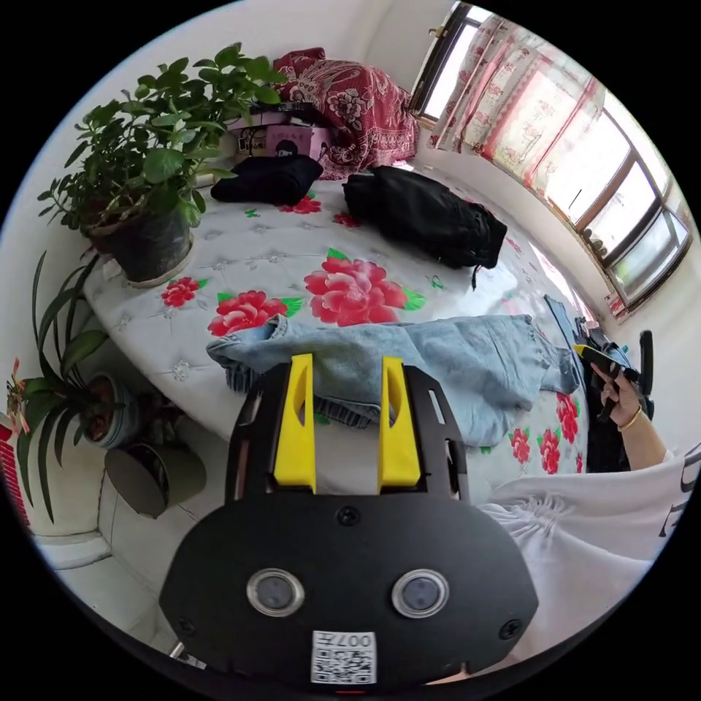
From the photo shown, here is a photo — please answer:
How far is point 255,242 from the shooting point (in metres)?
0.41

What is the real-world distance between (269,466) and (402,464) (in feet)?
0.15

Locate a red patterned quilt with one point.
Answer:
[351, 94]

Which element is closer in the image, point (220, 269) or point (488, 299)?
point (220, 269)

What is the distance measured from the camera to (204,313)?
311 mm

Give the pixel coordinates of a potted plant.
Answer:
(150, 167)

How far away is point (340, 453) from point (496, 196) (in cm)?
210.0

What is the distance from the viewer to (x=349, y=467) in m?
0.27

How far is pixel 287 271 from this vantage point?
39.2cm

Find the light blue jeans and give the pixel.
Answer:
(452, 358)

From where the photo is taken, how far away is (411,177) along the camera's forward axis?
1.512ft

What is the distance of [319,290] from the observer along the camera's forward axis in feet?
1.28

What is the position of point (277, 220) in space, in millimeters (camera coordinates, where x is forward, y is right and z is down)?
(460, -204, -365)

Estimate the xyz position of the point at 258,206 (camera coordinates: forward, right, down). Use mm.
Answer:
(477, -280, -445)

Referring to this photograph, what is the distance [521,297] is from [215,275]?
3.362ft

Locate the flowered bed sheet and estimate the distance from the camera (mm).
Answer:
[293,255], 414 mm

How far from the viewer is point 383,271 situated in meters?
0.46

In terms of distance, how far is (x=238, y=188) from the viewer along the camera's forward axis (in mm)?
432

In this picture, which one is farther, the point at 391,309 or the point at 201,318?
the point at 391,309

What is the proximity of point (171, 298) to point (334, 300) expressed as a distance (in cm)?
33.6

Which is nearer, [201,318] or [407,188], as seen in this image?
[201,318]
